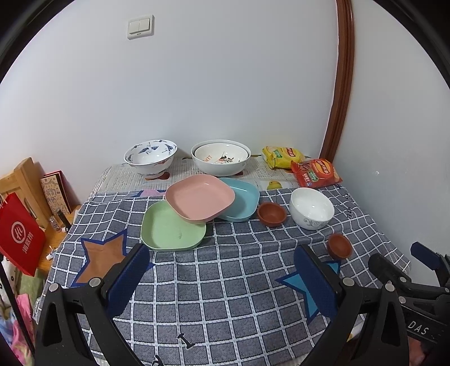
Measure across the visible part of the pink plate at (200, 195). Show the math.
Physical span ≈ 13.5 cm
Edge pixels: (176, 212), (223, 181)
Span in the image = sqrt((223 - 176)^2 + (212 - 181)^2) = 56 px
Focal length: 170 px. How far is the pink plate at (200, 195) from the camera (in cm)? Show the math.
Distance from the camera = focal length * physical span / span in the image = 170 * 13.5 / 56 = 41.0 cm
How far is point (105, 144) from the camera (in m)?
0.550
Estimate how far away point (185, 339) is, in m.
0.199
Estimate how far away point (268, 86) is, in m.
0.539
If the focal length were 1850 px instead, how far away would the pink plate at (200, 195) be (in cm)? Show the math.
Distance from the camera = focal length * physical span / span in the image = 1850 * 13.5 / 56 = 446.0 cm
